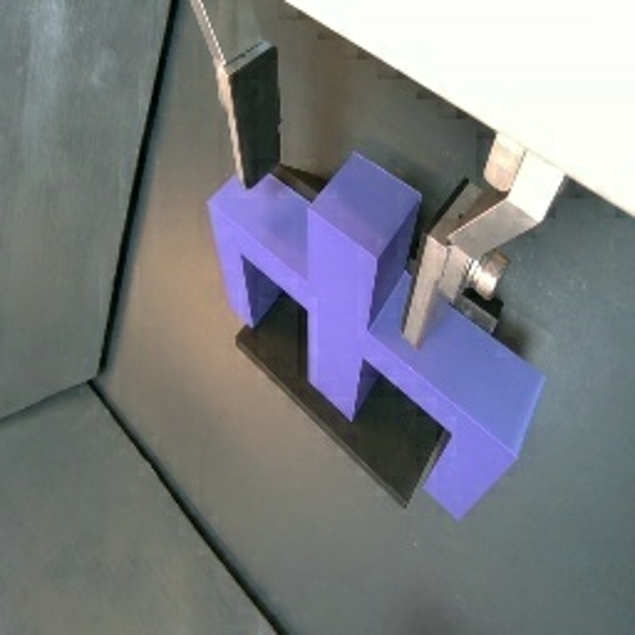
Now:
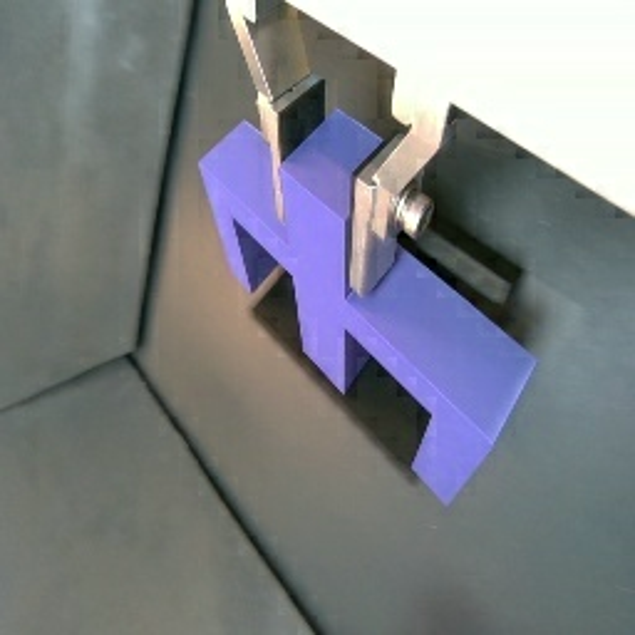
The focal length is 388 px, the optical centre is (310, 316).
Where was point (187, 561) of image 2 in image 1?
[161, 599]
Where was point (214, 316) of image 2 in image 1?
[189, 341]
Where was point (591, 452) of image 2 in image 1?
[564, 467]
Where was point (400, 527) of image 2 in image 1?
[386, 546]
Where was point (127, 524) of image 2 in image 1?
[93, 565]
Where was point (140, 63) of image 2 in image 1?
[110, 79]
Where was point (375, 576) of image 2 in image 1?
[361, 597]
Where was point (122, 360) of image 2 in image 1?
[82, 388]
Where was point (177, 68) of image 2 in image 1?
[150, 87]
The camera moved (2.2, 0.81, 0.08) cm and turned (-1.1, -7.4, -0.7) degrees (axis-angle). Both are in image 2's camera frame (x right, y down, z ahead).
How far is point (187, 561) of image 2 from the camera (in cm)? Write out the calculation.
Match in image 1: (161, 599)
Lens distortion: small, but non-square pixels can throw off triangulation
Estimated depth ≈ 30.9 cm
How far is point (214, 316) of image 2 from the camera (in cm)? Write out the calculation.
Match in image 1: (189, 341)
Lens distortion: small
Corrected for the turn = (189, 341) rotated by (1.1, 7.4, 0.7) degrees = (242, 332)
Disparity in x = 242 - 214 = 28 px
Pixels from centre = 242 - 310 = -68 px
Depth = (focal length * move right - pixels from centre * move ahead) / disparity = (388 * 2.2 - (-68) * 0.08) / 28 = (853.6 - (-5.44)) / 28 = 859.04 / 28 = 30.7 cm
